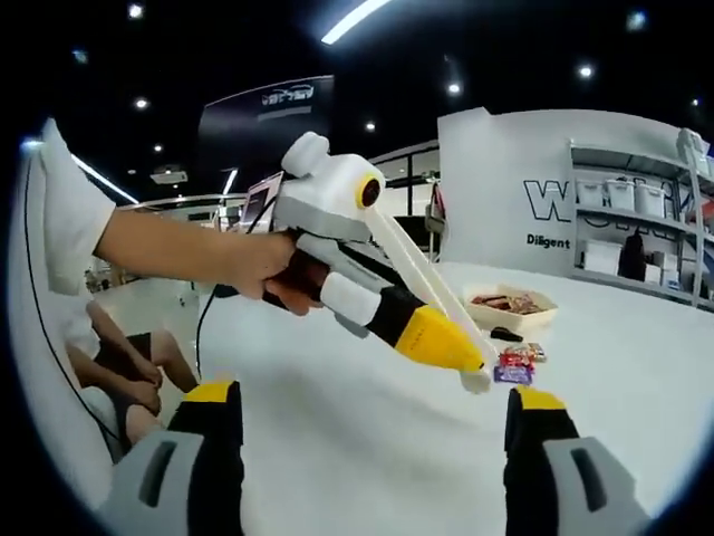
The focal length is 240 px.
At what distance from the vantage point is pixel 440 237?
9.063 ft

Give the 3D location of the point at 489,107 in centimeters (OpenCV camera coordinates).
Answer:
(145.6, -213.4, 200.7)

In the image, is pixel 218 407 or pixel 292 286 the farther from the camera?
pixel 292 286

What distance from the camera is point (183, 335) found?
1.858 m

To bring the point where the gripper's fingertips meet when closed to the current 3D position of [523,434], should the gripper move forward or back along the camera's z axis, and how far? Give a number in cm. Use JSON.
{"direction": "back", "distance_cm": 7.1}

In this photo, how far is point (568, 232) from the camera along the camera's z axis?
69.26 inches

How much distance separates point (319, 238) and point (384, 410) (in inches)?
5.68

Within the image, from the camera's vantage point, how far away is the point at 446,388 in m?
0.200

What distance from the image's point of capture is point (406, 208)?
3778 millimetres

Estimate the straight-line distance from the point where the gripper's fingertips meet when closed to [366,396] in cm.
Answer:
8.2

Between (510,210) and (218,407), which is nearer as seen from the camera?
(218,407)

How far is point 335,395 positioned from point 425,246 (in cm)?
269.5

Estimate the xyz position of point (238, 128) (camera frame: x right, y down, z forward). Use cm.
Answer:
(-50.7, -58.9, 65.4)

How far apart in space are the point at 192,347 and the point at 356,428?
2283 mm

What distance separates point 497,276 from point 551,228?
1.898m

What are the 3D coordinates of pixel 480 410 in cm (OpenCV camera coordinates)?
(9.3, 10.9, 16.2)

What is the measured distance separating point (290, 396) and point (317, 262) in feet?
0.436

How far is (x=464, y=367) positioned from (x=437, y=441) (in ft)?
0.239

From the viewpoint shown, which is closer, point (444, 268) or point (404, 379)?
point (404, 379)

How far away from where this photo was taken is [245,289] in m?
0.189

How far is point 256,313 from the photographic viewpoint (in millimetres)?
405

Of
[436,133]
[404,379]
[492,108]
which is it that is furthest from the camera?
[436,133]

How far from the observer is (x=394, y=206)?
3.954 m

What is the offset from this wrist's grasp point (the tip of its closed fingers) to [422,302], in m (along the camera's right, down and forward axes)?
(0.018, -0.044, 0.001)

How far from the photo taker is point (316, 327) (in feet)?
1.146

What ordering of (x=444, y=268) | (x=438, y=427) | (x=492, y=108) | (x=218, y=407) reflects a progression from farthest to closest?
1. (x=492, y=108)
2. (x=444, y=268)
3. (x=438, y=427)
4. (x=218, y=407)

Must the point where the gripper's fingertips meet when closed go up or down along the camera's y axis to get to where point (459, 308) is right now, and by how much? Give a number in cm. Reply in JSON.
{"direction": "up", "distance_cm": 4.0}
